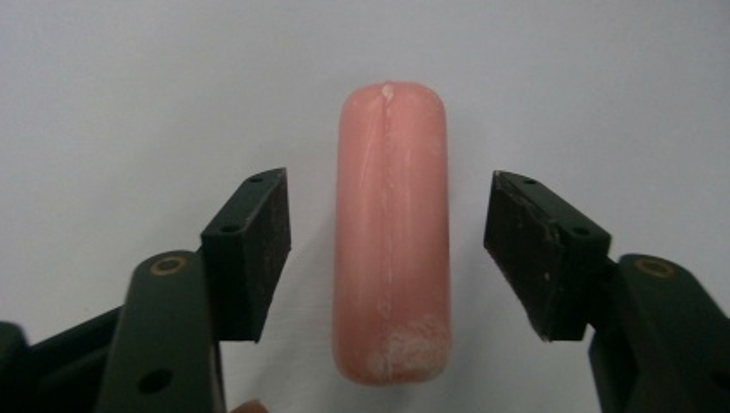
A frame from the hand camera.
What's the range from the camera to pixel <147, 105>? A rough figure will do.
15 cm
In this picture, how far from the camera is pixel <718, 186>? A rough figure will do.
15 cm
Give the depth of pixel <488, 155> relative to the camera. A rough figure will do.
15 cm
When you look at this picture and think about how far things are from the camera, which would you say is nearer, pixel <188, 338> or pixel <581, 69>?
pixel <188, 338>
Determine the distance from pixel <555, 57> to pixel <188, 338>. A rough figure will do.
17 cm
Relative to the camera, is pixel <400, 398> nearer than pixel <555, 57>? (Y/N)
Y
